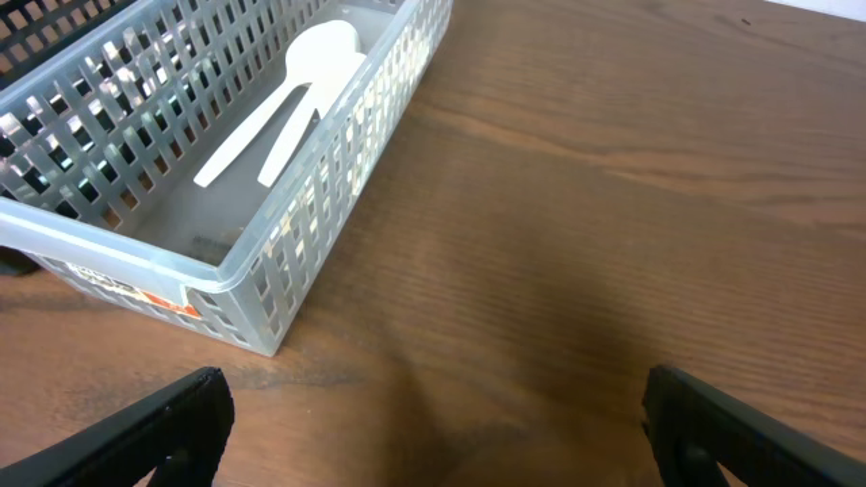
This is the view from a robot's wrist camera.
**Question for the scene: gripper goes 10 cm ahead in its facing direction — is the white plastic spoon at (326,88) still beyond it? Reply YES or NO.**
YES

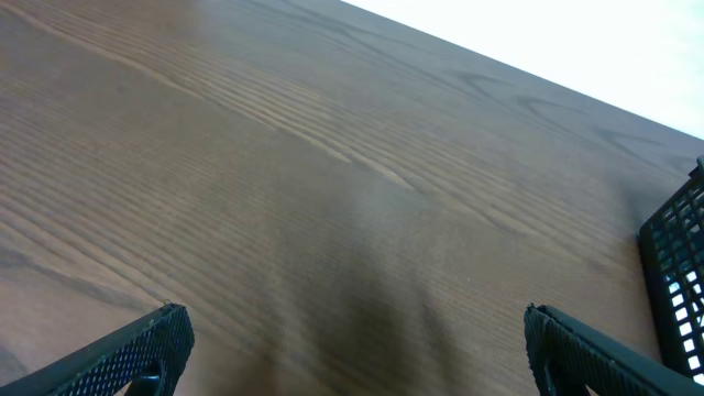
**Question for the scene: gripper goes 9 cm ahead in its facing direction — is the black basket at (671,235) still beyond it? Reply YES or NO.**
YES

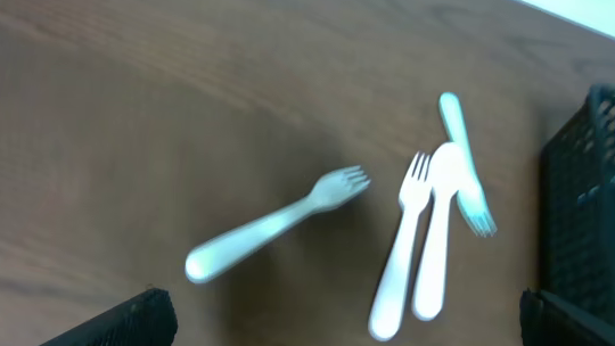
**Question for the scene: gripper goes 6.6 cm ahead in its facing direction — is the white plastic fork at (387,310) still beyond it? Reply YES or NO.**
YES

